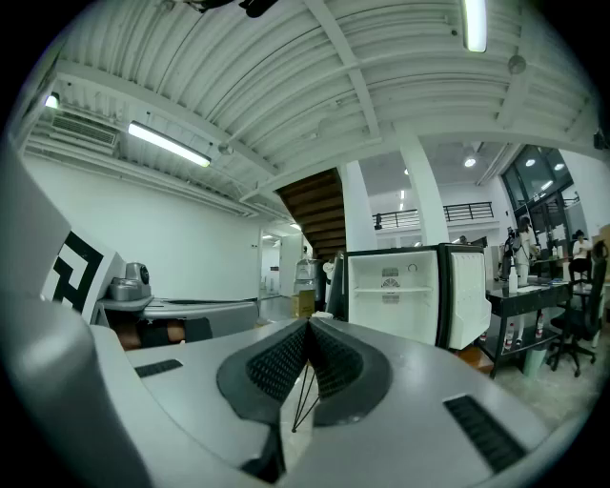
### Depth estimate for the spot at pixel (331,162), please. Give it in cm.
The depth is 244.3 cm.

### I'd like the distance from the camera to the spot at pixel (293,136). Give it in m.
It's about 2.185 m away.

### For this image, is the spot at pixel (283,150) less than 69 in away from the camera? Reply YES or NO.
NO.

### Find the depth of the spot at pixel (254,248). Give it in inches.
Roughly 197.0 in.

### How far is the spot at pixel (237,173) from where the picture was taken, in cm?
Estimated at 309.7 cm.

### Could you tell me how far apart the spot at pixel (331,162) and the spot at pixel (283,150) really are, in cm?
Approximately 96.5 cm.

